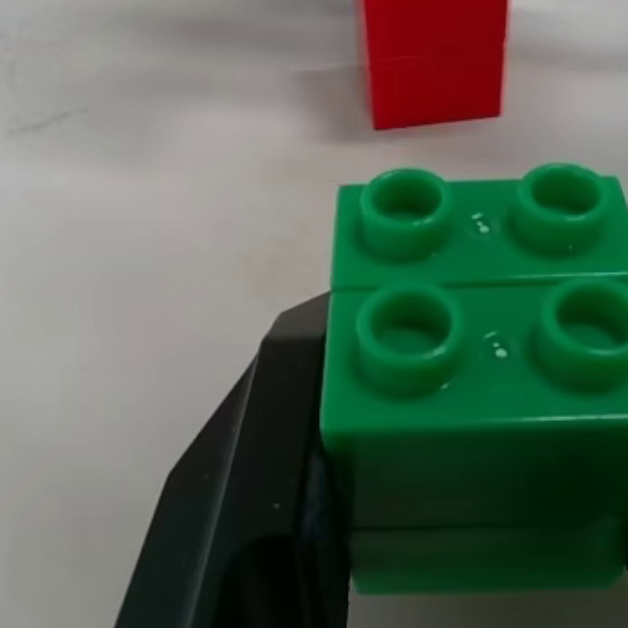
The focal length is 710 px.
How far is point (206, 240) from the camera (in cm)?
13.9
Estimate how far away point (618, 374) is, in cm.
6.3
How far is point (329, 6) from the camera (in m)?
0.202
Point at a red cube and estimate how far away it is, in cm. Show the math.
Pixel: (432, 8)
Edges: (362, 17), (509, 1)
Size in the image = √((509 − 362)² + (17 − 1)²) = 148 px
True size ≈ 3.1 cm
Depth = focal length × true size ÷ size in the image = 710 × 3.1 ÷ 148 = 14.9 cm
